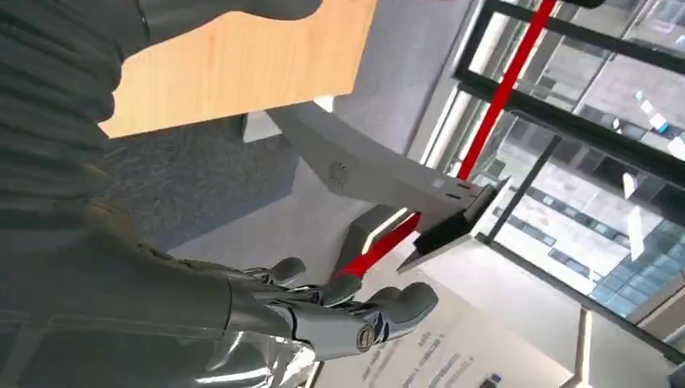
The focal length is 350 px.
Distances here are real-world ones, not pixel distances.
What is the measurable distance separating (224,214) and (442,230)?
1.094 metres

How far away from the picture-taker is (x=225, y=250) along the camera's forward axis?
1.909 m

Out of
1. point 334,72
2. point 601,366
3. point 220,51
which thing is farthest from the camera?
point 601,366

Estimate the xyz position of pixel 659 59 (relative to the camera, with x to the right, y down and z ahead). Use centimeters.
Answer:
(225.5, -97.8, 247.2)

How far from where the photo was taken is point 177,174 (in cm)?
136.1

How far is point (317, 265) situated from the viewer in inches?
122.75

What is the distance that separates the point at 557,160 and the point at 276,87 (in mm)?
3654

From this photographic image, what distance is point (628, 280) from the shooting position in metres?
3.313

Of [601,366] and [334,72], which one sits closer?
[334,72]

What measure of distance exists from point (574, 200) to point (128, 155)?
12.267ft

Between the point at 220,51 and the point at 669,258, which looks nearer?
the point at 220,51

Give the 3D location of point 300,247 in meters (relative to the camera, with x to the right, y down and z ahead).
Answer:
(-0.322, 0.389, 2.660)

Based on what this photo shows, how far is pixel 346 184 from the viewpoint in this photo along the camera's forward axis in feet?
4.323

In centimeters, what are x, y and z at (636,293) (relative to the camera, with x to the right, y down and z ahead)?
(279.2, 92.1, 329.8)

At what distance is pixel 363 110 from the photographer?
2.320m

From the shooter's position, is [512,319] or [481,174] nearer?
[512,319]

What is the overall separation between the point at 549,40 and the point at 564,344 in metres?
2.682

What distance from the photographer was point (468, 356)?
2.983 metres

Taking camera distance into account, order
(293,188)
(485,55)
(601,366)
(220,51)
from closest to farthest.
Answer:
(220,51), (293,188), (601,366), (485,55)

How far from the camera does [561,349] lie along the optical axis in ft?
8.987

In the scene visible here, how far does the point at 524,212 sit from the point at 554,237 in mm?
370

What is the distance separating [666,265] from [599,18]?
2262mm

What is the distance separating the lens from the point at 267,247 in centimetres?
225.6
